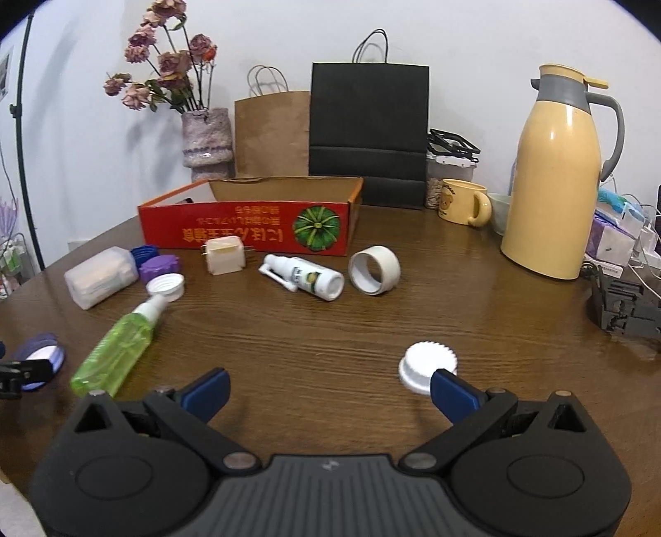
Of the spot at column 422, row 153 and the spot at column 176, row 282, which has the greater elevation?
It's the spot at column 422, row 153.
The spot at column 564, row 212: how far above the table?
Its height is 9.9 centimetres.
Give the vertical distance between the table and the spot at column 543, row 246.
Its height is 4.4 centimetres.
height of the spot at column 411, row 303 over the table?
Its height is 0.0 centimetres.
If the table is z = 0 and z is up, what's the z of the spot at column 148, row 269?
It's 1.7 centimetres up.
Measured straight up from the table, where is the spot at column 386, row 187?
Its height is 4.3 centimetres.
